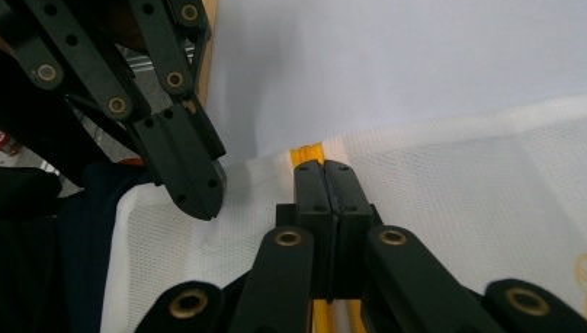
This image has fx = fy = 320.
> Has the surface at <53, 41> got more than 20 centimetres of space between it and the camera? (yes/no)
No.
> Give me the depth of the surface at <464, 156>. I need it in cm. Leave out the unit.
11.4
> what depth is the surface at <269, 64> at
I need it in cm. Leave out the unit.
16.6
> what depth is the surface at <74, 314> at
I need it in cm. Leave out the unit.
18.1
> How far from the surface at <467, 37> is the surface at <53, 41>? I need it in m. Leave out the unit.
0.174
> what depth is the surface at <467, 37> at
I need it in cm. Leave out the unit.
15.5
